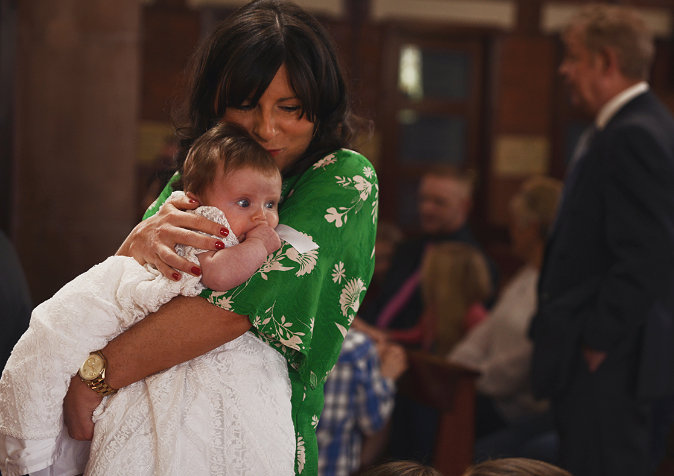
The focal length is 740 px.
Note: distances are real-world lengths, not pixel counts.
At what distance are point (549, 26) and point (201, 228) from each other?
789 centimetres

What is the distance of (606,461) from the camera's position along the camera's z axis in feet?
7.84

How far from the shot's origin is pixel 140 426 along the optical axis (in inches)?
46.8

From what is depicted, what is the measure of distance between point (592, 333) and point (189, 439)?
5.18ft

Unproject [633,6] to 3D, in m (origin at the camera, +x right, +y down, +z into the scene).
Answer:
(3.39, -2.65, 8.52)

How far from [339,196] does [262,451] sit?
455 mm

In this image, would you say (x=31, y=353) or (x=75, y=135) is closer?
(x=31, y=353)

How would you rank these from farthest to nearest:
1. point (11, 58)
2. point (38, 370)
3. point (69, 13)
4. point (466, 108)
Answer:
point (466, 108)
point (11, 58)
point (69, 13)
point (38, 370)

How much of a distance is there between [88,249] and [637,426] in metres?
2.10

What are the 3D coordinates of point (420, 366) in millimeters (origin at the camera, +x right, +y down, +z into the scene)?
(313, 482, 2785)

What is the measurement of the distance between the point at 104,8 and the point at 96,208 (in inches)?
30.1

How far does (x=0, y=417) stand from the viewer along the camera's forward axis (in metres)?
1.21

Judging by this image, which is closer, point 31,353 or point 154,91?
point 31,353

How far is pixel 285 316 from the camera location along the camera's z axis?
1.22 meters

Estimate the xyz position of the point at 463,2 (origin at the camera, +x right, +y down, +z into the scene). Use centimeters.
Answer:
(136, -254, 798)

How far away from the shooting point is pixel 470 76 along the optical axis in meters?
8.22

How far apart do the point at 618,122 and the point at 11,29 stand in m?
5.86

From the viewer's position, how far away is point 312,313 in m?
1.24

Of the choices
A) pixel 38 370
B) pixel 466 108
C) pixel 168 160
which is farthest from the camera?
pixel 466 108

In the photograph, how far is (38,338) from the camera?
118 cm

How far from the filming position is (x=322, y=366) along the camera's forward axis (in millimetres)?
1303

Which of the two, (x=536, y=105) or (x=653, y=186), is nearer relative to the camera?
(x=653, y=186)

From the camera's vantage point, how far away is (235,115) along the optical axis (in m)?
1.39
